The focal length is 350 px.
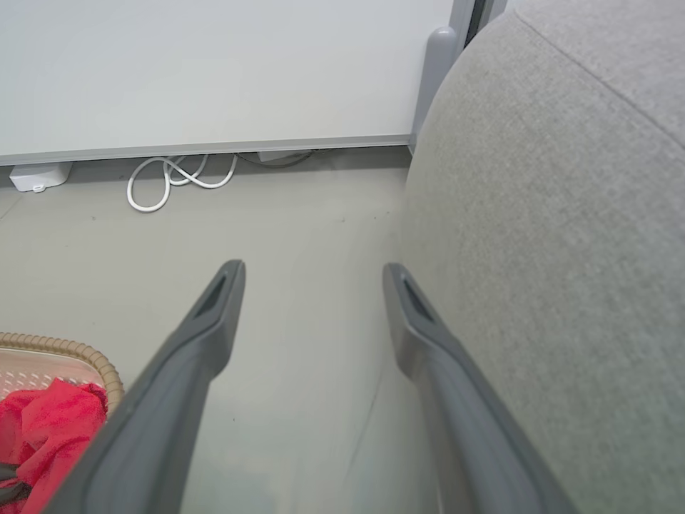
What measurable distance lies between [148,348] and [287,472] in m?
0.225

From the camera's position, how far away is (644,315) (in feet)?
0.335

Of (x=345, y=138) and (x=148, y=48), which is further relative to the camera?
(x=345, y=138)

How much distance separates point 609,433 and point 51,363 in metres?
0.354

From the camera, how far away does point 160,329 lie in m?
0.434

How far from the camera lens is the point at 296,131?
57.6cm

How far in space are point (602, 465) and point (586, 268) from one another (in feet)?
0.198

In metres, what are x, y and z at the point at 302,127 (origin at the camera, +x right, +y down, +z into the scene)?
(-0.068, -0.214, 0.571)

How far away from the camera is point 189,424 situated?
67 millimetres

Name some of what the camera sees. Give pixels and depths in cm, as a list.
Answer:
- seat (576, 215): 13.1 cm
- basket (5, 338): 24.9 cm

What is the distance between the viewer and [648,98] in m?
0.130

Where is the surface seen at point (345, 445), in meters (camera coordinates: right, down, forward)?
(0.003, 0.193, 0.357)

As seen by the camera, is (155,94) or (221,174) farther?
(221,174)

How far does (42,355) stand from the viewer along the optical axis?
254 millimetres

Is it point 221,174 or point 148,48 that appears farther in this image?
point 221,174

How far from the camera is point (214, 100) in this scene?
522 millimetres

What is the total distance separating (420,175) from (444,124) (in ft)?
0.175

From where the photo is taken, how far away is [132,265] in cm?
50.0
